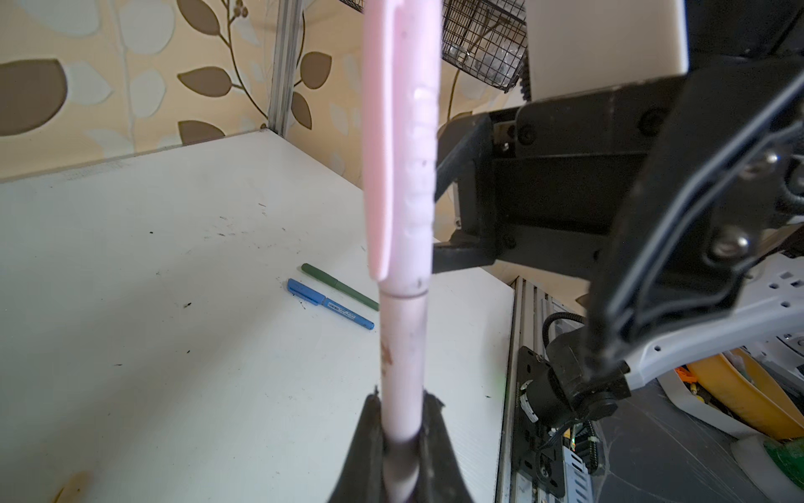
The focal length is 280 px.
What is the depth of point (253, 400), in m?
0.30
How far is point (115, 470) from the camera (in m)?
0.23
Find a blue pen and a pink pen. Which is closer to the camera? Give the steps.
Blue pen: pixel (297, 289), depth: about 40.3 cm
Pink pen: pixel (403, 23), depth: about 4.7 cm
Compare the depths: 4.7 < 40.3
Closer to the camera: pink pen
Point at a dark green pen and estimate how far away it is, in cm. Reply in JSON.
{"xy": [314, 271], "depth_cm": 43.6}
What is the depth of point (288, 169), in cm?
61.7
